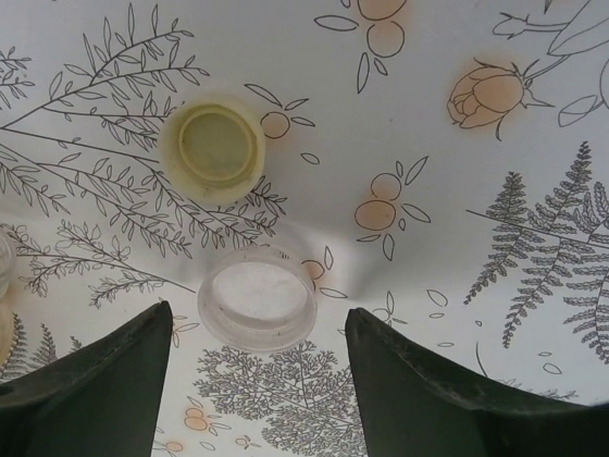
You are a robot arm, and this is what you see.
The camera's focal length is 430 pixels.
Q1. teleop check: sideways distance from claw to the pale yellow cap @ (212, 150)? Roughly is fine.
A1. Left 14 mm

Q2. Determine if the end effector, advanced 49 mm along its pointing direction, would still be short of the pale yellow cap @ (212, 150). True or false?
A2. False

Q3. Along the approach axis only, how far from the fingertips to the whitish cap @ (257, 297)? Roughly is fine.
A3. Approx. 10 mm

